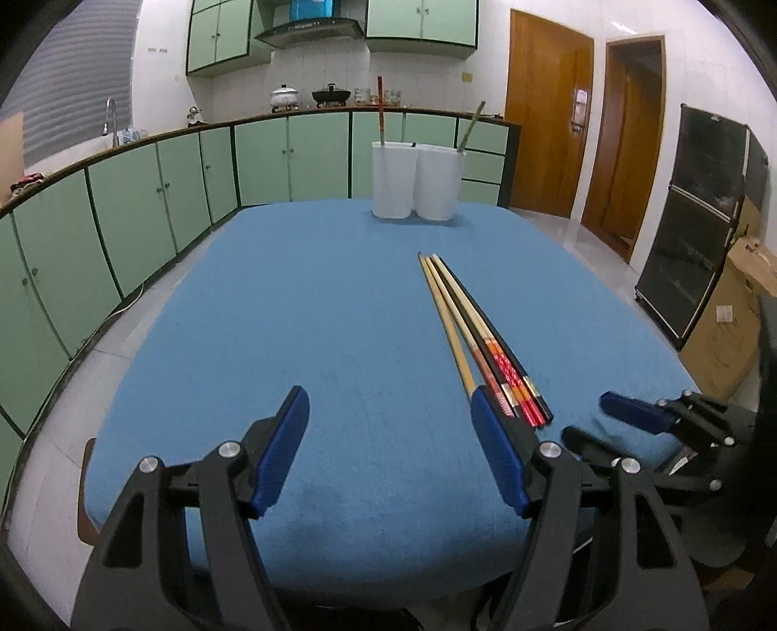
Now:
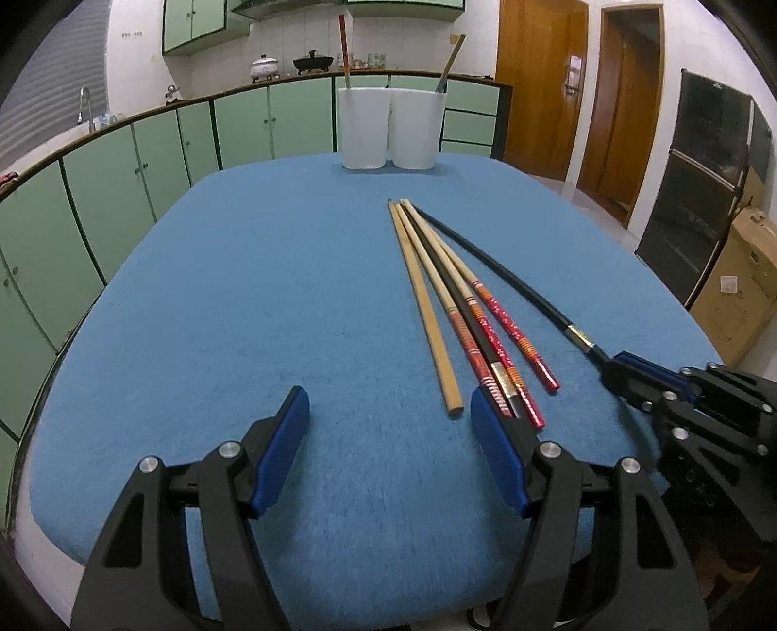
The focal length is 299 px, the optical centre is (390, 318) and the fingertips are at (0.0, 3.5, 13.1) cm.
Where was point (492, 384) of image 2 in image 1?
[501, 398]
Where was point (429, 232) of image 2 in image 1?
[456, 287]
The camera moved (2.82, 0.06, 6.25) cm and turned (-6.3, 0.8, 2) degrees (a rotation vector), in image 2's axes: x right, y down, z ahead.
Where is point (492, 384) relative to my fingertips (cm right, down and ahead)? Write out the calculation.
Same point in image 1: (501, 398)
Lens distortion: too large to triangulate
Estimated depth: about 13.2 cm
Right of the camera: about 4.8 cm
Down from the camera: about 3.1 cm
Offset = (right, down, depth) - fingertips = (4.8, 3.1, 13.2) - (0.0, 3.5, 13.1) = (4.8, -0.4, 0.1) cm
If I closed now, would that point be between the fingertips? maybe
